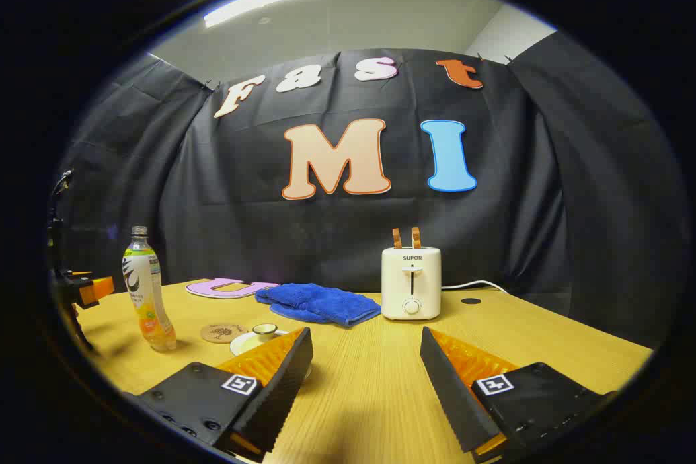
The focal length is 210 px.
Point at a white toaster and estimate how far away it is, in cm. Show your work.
Pixel: (410, 264)
Opposite edges: (381, 283), (440, 283)
Size in pixels = 440 - 381 = 59 px
Real size ~ 12.4 cm
Depth = focal length * real size / size in pixels = 210 * 12.4 / 59 = 44.1 cm
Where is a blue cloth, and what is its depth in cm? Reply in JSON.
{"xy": [308, 302], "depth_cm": 48.5}
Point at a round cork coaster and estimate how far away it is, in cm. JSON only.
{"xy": [218, 333], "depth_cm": 28.1}
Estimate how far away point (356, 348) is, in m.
0.309
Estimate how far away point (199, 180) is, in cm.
81.2
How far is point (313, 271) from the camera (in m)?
0.768
